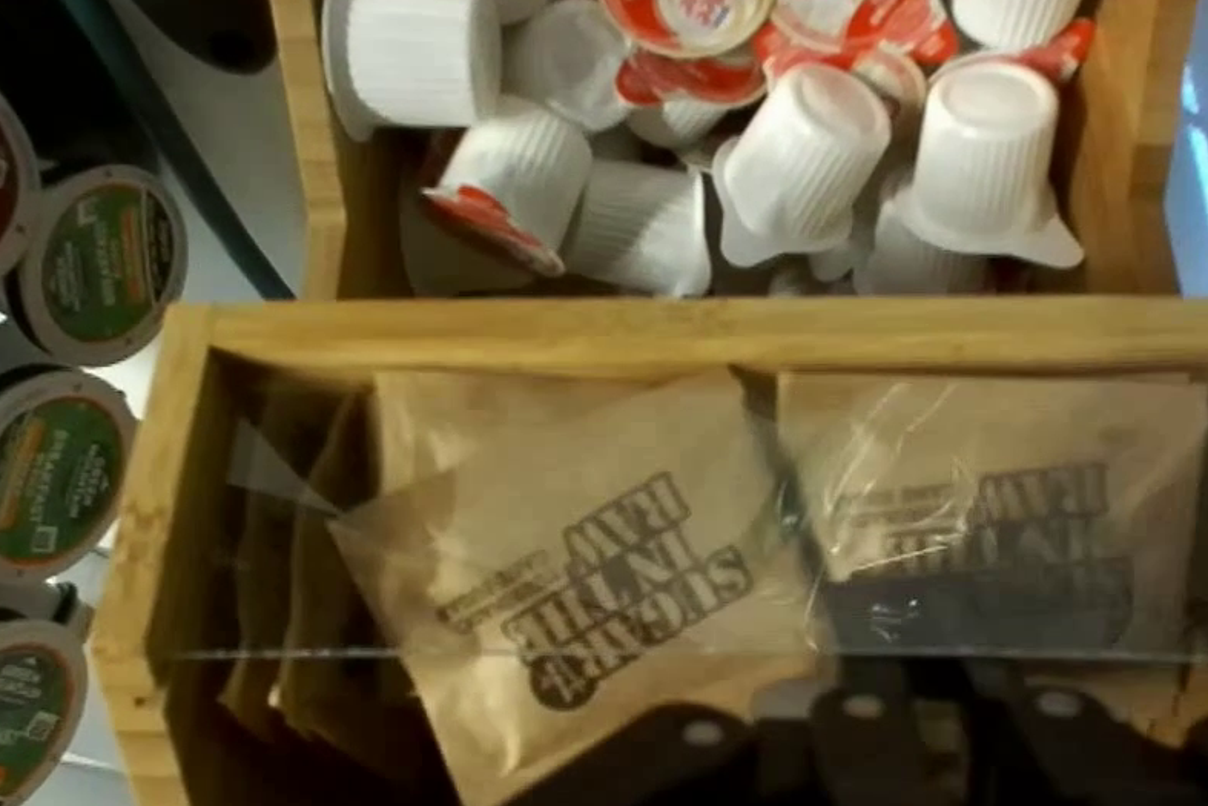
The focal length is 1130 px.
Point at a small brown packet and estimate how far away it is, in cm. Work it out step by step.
Location: (580, 581)
Edge pixels: (401, 656), (781, 516)
Size in pixels = sqrt((781 - 401)**2 + (656 - 516)**2) = 405 px
True size ~ 5.9 cm
Depth = focal length * true size / size in pixels = 1130 * 5.9 / 405 = 16.5 cm
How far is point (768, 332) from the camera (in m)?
0.164
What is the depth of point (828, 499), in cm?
16.5
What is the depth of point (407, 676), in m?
0.175
